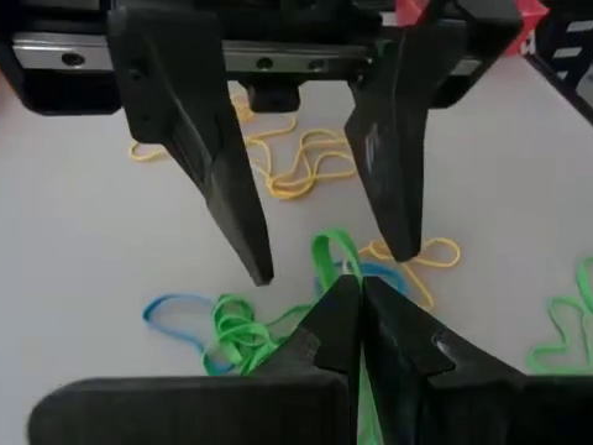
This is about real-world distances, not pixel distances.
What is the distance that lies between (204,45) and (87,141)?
32.1 centimetres

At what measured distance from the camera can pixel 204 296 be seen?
0.924 feet

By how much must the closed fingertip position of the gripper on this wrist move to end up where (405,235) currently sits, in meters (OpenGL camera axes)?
(0.019, 0.016, -0.020)

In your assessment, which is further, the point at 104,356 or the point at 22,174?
the point at 22,174

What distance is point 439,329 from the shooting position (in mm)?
71

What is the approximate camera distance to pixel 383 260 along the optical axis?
296 mm

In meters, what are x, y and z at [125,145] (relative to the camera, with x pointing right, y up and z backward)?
(-0.158, 0.072, -0.382)

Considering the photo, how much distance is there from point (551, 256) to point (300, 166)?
218 mm

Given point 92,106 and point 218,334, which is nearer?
point 92,106

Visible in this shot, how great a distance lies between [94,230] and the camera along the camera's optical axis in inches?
12.56

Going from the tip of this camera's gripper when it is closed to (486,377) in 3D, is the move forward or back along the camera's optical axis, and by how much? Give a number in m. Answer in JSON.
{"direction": "back", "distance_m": 0.055}

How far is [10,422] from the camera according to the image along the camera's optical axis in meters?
0.233

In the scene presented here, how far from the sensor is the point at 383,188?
0.141m

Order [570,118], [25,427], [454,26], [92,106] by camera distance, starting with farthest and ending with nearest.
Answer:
[570,118], [25,427], [92,106], [454,26]

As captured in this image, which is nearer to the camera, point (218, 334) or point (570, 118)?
point (218, 334)

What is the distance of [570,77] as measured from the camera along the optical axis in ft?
2.154

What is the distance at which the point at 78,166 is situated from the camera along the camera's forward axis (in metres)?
0.365

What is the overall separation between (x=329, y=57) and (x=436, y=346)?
0.119 metres

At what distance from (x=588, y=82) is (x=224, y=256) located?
2432 millimetres

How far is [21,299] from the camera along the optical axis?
0.283 meters

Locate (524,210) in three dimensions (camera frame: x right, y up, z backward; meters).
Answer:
(0.193, 0.010, -0.326)

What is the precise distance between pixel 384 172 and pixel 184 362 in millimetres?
183

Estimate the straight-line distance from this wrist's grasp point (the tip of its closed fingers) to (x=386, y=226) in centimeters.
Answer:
3.9

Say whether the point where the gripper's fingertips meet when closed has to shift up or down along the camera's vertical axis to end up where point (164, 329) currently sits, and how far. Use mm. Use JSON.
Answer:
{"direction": "down", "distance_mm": 50}

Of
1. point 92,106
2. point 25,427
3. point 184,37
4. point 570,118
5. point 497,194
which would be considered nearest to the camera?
point 184,37

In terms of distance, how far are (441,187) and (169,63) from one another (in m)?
0.283

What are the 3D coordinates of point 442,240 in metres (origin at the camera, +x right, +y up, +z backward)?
(0.115, -0.014, -0.306)
